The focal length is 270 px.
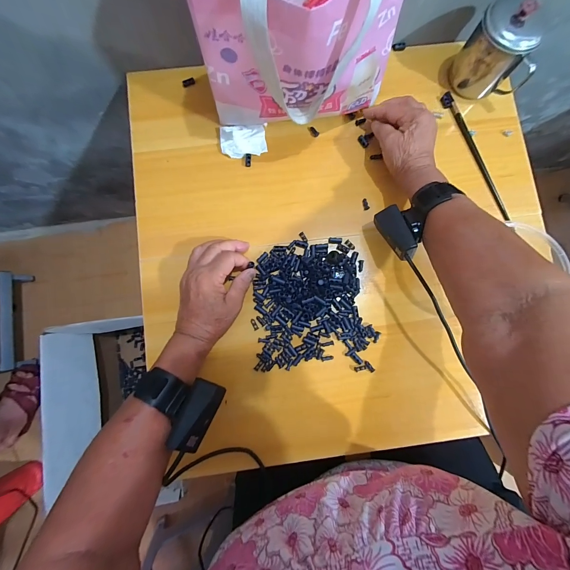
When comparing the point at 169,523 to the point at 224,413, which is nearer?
the point at 224,413

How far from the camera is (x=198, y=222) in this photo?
399 millimetres

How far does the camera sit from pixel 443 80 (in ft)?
1.42

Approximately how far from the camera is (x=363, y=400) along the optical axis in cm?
37.3

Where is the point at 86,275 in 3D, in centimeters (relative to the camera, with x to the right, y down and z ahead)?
(-68.2, -3.2, 93.9)

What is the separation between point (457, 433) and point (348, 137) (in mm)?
447

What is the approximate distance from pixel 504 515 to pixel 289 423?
0.23m

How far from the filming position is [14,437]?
0.76 metres

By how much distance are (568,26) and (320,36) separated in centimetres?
49.5

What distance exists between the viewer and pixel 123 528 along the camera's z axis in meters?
0.23

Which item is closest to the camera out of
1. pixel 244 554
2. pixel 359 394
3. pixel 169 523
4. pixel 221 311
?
pixel 244 554

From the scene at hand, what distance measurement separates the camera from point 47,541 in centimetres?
20.9

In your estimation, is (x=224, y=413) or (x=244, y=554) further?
(x=224, y=413)

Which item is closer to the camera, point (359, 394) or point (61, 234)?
point (359, 394)

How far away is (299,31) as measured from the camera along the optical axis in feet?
0.81

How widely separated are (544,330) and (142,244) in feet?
1.46

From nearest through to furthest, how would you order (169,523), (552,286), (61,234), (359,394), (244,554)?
(552,286) < (244,554) < (359,394) < (169,523) < (61,234)

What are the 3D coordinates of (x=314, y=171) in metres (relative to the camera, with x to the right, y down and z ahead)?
(0.044, -0.171, 0.412)

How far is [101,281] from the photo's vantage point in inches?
36.14

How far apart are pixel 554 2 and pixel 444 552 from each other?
0.69m

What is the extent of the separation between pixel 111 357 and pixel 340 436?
0.76 m

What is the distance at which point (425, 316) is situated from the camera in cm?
38.5

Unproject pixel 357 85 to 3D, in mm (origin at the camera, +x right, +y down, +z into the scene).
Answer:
(92, -253, 347)
